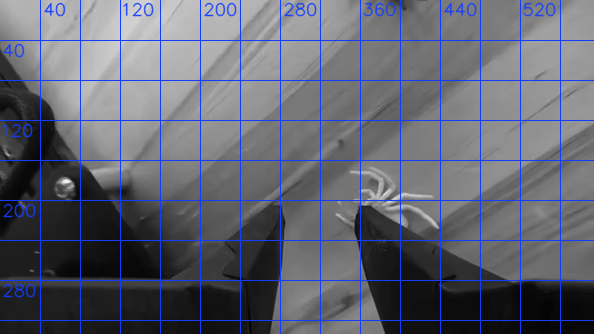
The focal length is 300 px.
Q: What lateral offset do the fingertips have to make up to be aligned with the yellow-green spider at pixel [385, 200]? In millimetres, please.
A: 19 mm right
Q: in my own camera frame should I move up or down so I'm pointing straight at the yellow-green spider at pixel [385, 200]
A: up
